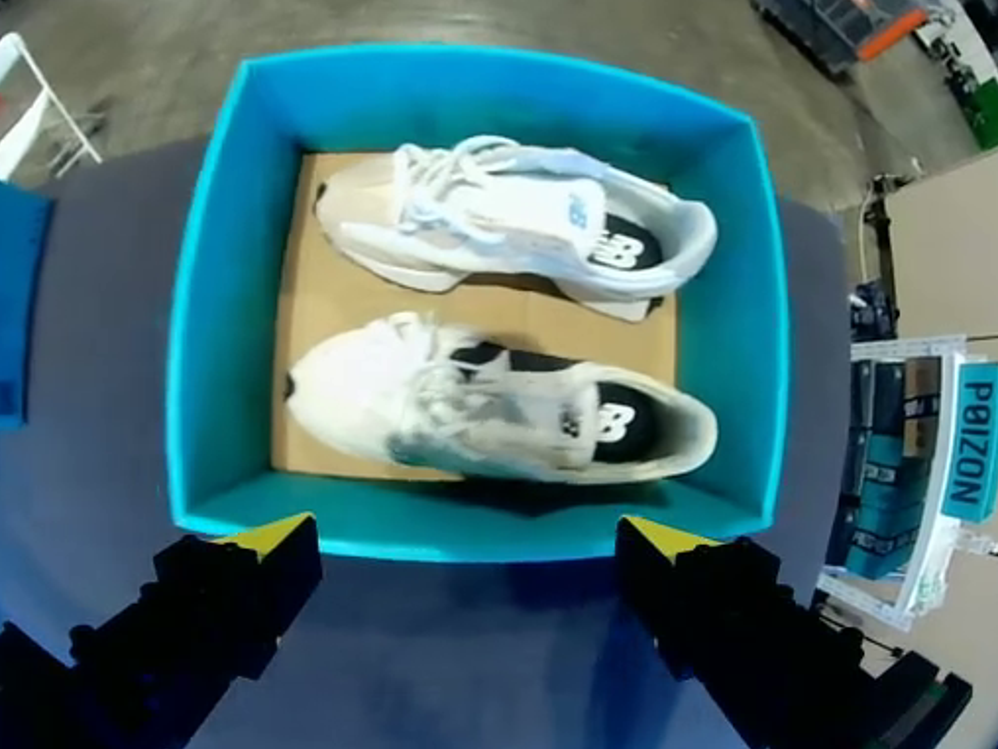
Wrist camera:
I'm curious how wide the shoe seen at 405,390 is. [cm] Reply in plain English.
About 8.0 centimetres, judging by the image.
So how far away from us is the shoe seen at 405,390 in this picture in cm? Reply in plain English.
Close to 24.5 centimetres.
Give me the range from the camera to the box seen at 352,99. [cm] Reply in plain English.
It's roughly 24.7 centimetres from the lens.
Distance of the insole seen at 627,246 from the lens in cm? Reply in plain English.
Roughly 30.0 centimetres.
